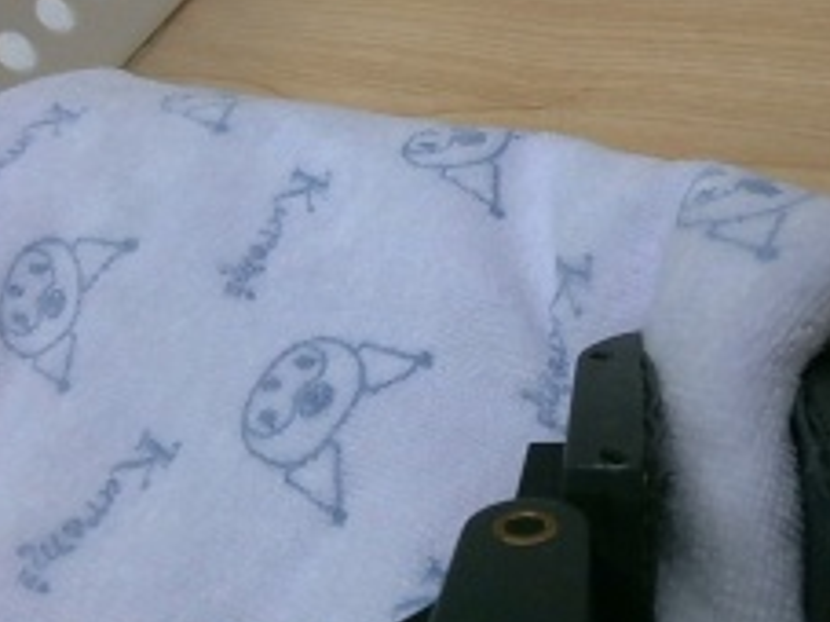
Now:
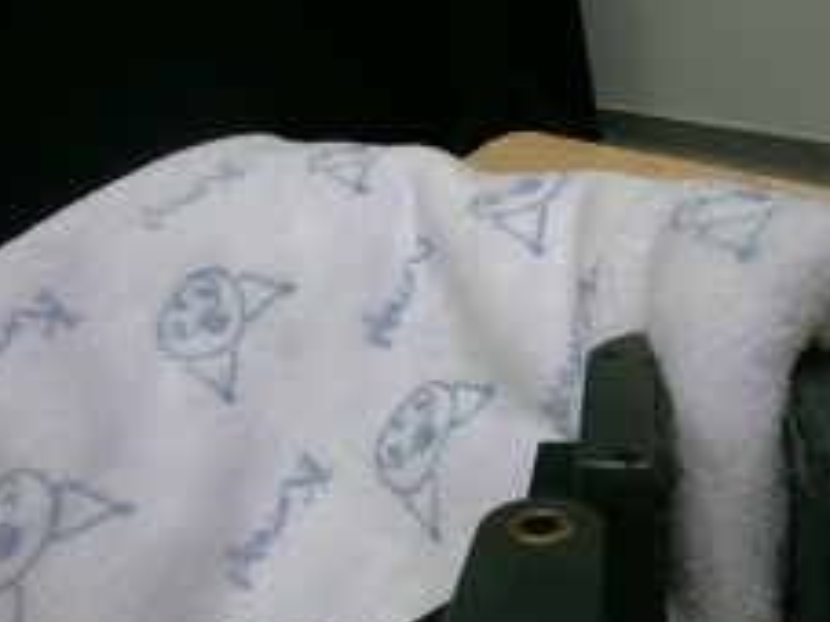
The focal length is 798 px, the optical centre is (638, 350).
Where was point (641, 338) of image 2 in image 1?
moved
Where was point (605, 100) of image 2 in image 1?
out of view
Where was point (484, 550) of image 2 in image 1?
on the gripper
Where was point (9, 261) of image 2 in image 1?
out of view
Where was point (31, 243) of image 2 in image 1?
out of view
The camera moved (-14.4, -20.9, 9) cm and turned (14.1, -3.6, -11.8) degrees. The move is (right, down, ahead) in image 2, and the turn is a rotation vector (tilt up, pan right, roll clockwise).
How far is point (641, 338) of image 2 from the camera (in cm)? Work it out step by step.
In image 1: it moved, so can't triangulate
Depth ≈ 10.6 cm
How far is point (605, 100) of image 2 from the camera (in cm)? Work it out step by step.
In image 1: out of view, so can't triangulate
Depth ≈ 163.8 cm
